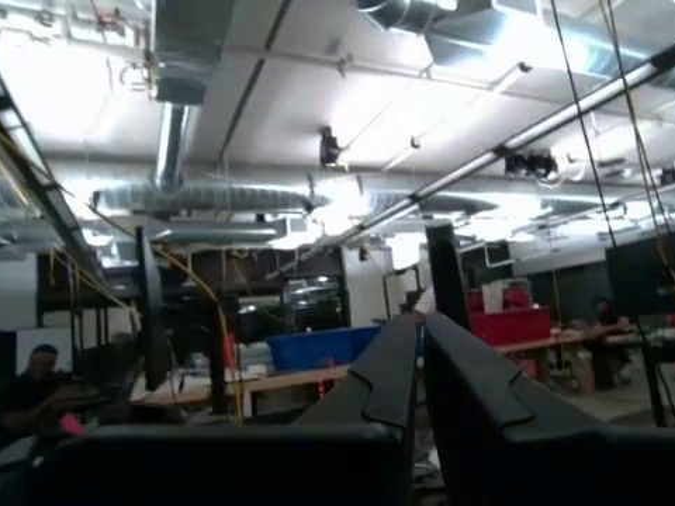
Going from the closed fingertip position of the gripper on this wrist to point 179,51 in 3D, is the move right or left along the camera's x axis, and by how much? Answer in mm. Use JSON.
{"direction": "left", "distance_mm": 898}

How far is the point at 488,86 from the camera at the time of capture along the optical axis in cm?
351.5

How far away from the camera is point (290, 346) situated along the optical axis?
2634 millimetres

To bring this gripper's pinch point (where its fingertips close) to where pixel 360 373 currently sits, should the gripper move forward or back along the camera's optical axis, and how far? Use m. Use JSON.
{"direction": "back", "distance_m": 0.034}

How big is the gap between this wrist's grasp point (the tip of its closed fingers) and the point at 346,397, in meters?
0.04

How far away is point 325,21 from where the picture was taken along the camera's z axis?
287.4 cm

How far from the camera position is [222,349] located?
1.54m

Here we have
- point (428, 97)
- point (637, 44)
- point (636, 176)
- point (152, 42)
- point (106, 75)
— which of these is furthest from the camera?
point (636, 176)

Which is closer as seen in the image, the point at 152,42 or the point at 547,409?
the point at 547,409

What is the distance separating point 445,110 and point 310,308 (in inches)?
104.17

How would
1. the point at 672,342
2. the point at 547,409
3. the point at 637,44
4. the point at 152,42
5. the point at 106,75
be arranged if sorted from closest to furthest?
the point at 547,409 < the point at 672,342 < the point at 152,42 < the point at 637,44 < the point at 106,75

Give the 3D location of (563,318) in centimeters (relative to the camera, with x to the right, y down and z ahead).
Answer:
(259.4, 75.2, 504.5)

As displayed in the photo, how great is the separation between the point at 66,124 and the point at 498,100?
342.6cm

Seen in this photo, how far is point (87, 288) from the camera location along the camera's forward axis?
508.9cm

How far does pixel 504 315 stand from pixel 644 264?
0.84 meters

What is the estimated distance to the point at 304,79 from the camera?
338.2 cm

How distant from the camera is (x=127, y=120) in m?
3.68

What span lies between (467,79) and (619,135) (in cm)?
187.4

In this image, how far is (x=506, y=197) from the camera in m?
5.11

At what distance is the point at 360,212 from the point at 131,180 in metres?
2.25

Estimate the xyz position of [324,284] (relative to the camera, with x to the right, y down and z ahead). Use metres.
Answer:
(-0.143, 0.368, 5.354)

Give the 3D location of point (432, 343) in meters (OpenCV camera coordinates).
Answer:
(0.019, 0.018, 0.091)

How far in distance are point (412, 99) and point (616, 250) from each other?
1955 mm

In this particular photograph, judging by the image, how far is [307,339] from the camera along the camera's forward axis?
2697 millimetres

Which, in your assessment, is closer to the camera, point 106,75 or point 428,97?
point 106,75

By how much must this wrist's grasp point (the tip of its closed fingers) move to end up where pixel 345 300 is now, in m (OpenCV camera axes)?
(0.081, 0.526, 5.203)
